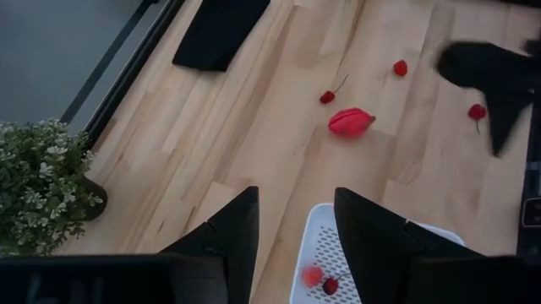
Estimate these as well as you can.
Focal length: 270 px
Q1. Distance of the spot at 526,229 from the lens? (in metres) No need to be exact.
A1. ~0.39m

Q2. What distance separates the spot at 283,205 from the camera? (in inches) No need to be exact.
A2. ~18in

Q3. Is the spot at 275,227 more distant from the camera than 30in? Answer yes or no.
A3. no

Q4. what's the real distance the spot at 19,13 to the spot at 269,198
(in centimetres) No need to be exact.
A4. ~254cm

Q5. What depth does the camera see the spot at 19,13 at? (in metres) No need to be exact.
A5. ~1.92m

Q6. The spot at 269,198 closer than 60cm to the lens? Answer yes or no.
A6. yes

